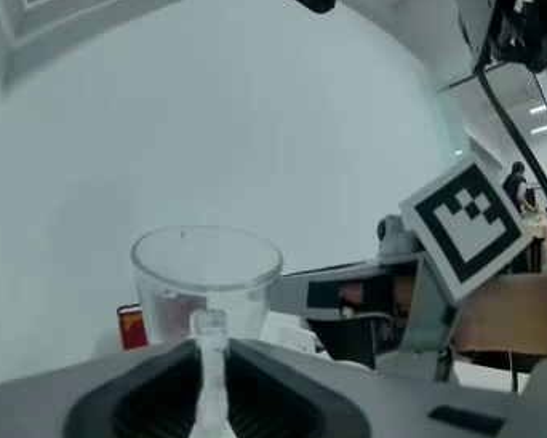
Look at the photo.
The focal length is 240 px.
How long would a straight line from the spot at pixel (287, 127) to the spot at pixel (37, 221) be? Answer in cm. Reply in plain English.
=> Close to 73.8 cm.
How much is the distance from the spot at pixel (176, 125) to the spot at pixel (109, 136)? Answer in cm. Reply in plain English.
=> Straight line: 17.2 cm.
How far away does the spot at pixel (176, 125) sit from the point where this was shot? Answer in cm. Reply in plain English.
=> Somewhere near 55.8 cm.
From the camera, how far is the spot at pixel (287, 127)? Answer in cm. Reply in plain English.
=> Around 75.4 cm.
Which sits in front relative to the camera, the spot at pixel (109, 136) or the spot at pixel (327, 123)? Reply in plain English.
=> That would be the spot at pixel (109, 136).
What is the depth value of the spot at pixel (203, 187)? Answer in cm. Reply in plain English.
=> That's 58.9 cm.
Distance of the spot at pixel (37, 221) from the lens? Answer in cm. Reply in plain English.
=> That's 36.3 cm.
what is distance of the spot at pixel (56, 350) to the camera
Answer in cm. Reply in plain English.
=> I'd say 35.7 cm.
